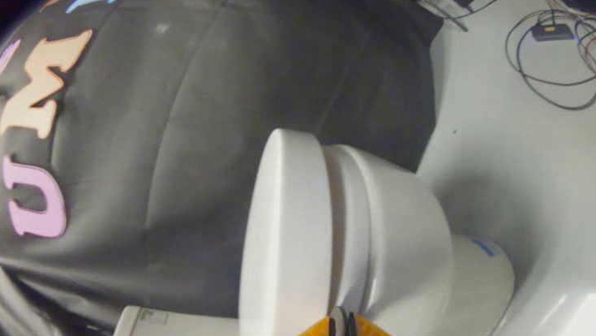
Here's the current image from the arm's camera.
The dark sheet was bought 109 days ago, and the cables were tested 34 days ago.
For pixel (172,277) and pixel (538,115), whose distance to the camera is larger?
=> From the camera's viewpoint, the farther of pixel (172,277) and pixel (538,115) is pixel (172,277).
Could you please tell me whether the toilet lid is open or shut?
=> The toilet lid appears to be shut.
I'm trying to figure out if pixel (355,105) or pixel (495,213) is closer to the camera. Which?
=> Checking pixel (355,105) against pixel (495,213), the one with less depth is pixel (495,213).
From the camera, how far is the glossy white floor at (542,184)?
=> The picture puts the glossy white floor at (542,184) at a depth of 32.7 cm.
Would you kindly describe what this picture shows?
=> A white toilet stands on a pale, shiny floor beside a dark sheet decorated with colourful letters, with some cables lying in a corner.
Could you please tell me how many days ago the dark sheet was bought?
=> 109 days ago
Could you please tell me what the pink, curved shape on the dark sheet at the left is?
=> It is a pink letter U.
